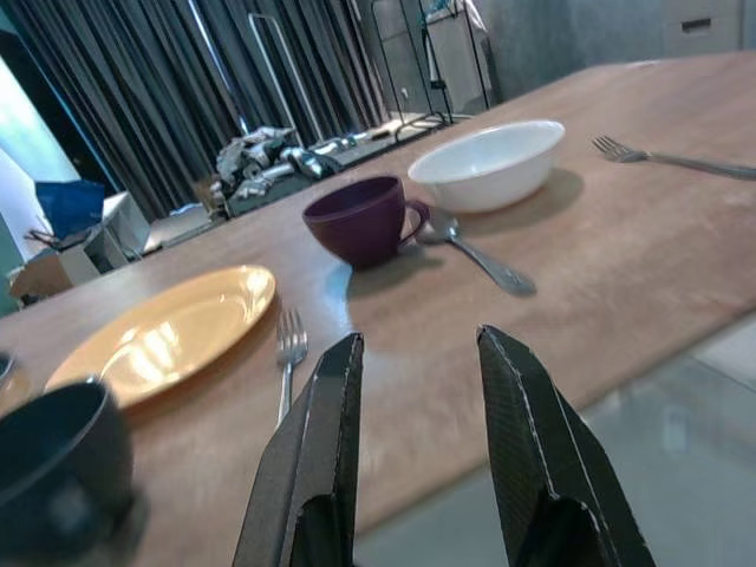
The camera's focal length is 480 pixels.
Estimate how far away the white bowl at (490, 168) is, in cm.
43.0
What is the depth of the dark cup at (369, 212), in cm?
42.2
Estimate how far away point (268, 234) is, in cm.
65.1
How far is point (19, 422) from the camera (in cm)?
26.8
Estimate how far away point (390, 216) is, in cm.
41.3
